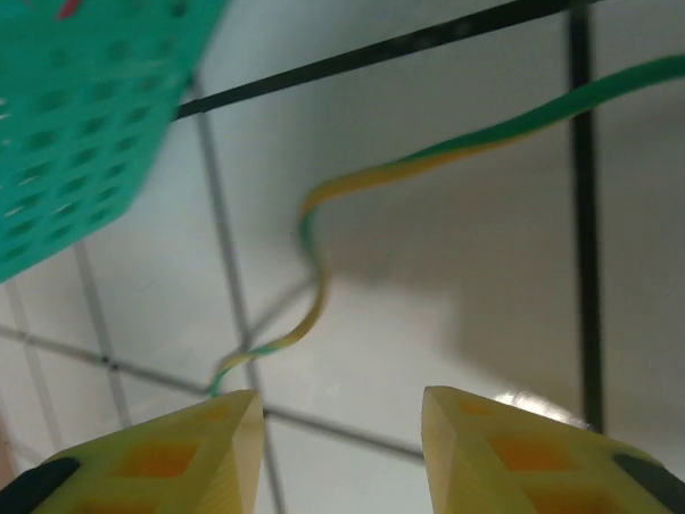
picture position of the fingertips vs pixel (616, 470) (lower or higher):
higher
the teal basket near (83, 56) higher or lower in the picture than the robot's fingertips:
higher
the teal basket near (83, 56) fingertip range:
9 cm
